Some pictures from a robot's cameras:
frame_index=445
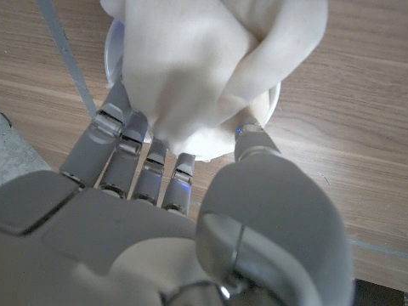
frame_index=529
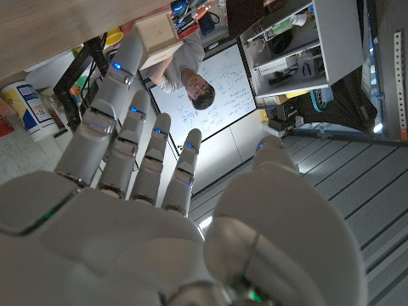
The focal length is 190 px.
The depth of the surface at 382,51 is 71 in.
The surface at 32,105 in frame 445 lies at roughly 11 in from the camera.
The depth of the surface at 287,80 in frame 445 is 8 in.
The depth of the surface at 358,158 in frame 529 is 83 in.
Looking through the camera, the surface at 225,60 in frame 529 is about 87 in away.
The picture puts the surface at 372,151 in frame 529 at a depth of 84 in.
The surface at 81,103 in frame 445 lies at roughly 10 in from the camera.
